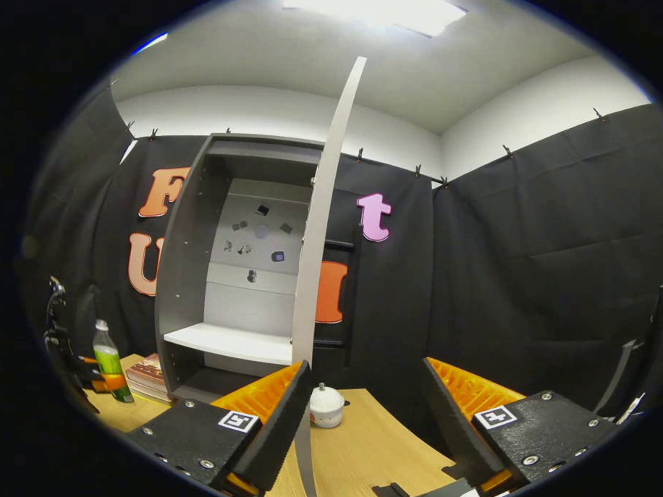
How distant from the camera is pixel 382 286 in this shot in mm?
1170

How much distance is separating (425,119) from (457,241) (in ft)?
5.961

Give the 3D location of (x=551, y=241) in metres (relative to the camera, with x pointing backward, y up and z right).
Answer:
(-0.584, 0.044, 0.828)

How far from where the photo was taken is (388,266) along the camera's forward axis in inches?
47.24

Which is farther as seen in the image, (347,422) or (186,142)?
(186,142)

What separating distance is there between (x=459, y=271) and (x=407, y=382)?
0.766 m

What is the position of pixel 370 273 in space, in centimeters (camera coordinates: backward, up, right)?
(-117.7, -14.9, 19.9)

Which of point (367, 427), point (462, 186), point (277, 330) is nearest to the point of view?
point (367, 427)

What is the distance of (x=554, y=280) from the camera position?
546 mm

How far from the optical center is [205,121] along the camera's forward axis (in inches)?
62.32

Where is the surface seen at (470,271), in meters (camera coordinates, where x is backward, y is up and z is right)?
(-1.003, -0.129, 0.691)

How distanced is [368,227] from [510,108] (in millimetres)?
1635

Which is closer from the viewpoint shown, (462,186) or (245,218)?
(245,218)

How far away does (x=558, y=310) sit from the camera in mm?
493

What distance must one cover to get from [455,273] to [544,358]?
0.705 metres

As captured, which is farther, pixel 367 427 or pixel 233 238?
pixel 233 238

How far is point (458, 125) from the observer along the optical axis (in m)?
1.843

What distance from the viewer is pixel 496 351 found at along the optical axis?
70.4 centimetres

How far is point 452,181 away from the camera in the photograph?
1.322 metres

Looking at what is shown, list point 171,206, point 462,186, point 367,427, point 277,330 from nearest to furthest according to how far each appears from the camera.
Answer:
point 367,427 < point 277,330 < point 171,206 < point 462,186

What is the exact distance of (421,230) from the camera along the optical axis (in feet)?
4.219

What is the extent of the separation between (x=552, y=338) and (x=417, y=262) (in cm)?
85.2

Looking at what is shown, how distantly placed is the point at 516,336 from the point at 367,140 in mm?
2086
